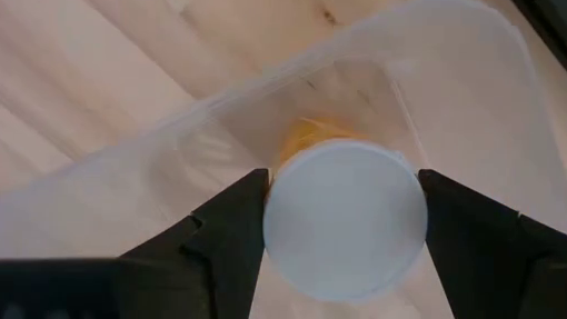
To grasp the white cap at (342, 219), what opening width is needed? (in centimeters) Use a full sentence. The width across the white cap at (342, 219) works out to 4.3 cm.
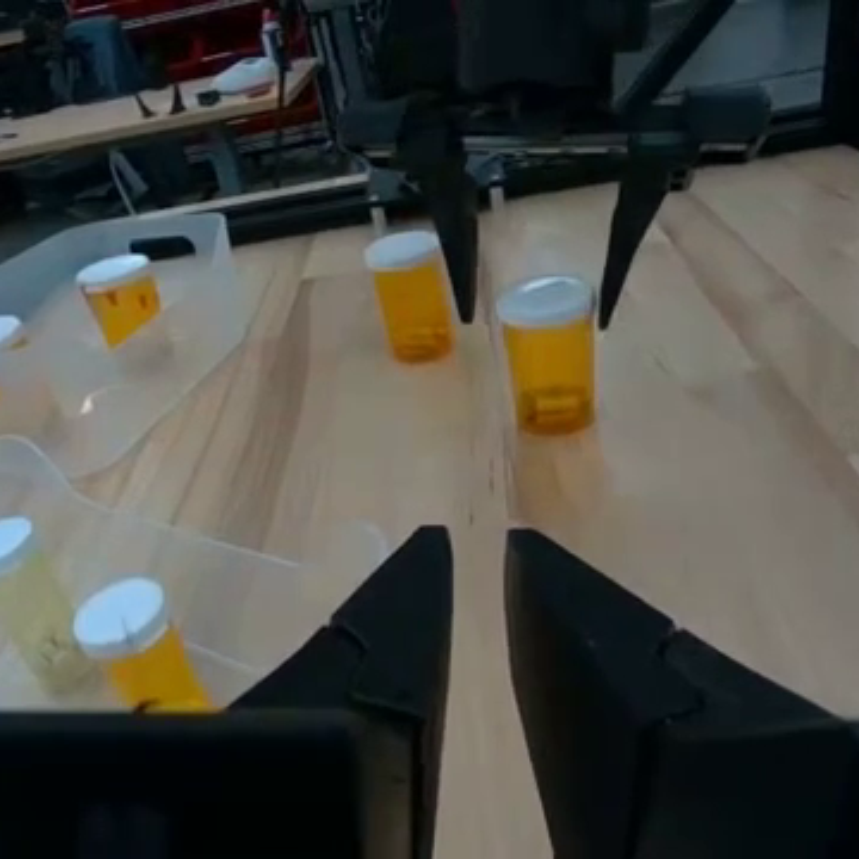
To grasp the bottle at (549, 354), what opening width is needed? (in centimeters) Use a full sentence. The width across the bottle at (549, 354) works out to 4.0 cm.
